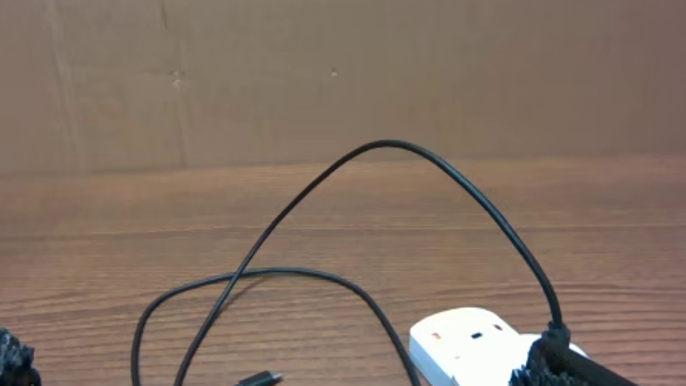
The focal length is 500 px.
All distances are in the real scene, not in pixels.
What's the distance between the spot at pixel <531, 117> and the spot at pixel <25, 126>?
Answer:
Roughly 639 mm.
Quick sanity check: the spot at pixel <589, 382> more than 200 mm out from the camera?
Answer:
No.
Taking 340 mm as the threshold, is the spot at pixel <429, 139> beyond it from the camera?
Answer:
Yes.
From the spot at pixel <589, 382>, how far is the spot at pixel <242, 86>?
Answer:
Roughly 561 mm.
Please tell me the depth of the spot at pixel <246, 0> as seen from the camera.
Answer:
Roughly 553 mm.
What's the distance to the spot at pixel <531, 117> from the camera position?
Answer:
Roughly 630 mm.
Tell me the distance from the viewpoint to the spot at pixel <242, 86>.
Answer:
Roughly 595 mm.
